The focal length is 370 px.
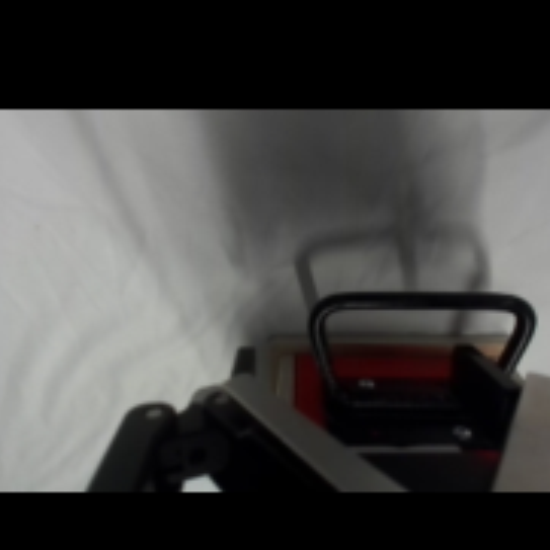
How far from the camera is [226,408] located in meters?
0.10

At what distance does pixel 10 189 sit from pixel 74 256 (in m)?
0.04

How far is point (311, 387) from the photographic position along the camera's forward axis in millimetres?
200

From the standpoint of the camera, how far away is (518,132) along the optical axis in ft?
0.56

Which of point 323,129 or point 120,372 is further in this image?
point 120,372

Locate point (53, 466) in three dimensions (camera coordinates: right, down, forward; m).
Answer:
(-0.189, 0.163, 0.303)

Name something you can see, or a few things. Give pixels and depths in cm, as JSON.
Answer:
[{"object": "black loop handle", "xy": [423, 332], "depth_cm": 22.5}, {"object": "drawer", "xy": [396, 402], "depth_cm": 18.0}]

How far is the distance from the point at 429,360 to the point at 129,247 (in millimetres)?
187

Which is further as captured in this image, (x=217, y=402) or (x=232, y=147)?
(x=232, y=147)

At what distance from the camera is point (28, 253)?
21.3 cm

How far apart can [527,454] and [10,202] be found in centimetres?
24.3

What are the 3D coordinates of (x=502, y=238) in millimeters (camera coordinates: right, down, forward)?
(120, -19, 195)

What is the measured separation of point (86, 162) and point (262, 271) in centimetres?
10.4

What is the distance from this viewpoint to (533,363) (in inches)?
9.08

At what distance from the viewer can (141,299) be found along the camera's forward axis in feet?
0.73

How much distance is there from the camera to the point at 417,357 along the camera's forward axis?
0.723 ft

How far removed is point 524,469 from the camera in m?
0.07

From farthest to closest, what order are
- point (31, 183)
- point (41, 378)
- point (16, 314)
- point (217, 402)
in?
point (41, 378)
point (16, 314)
point (31, 183)
point (217, 402)
